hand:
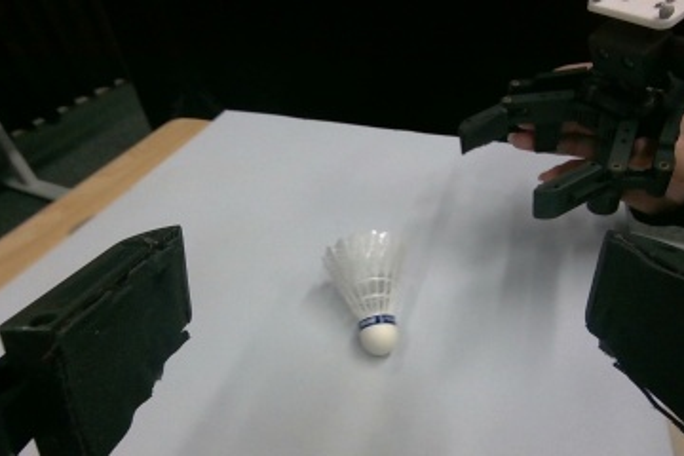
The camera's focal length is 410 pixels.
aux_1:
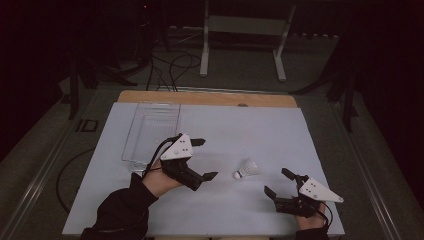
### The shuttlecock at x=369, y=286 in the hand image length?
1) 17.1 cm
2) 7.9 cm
2

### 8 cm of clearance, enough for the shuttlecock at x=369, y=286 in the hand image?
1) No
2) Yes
2

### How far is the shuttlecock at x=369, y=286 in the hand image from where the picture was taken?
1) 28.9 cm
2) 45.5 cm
1

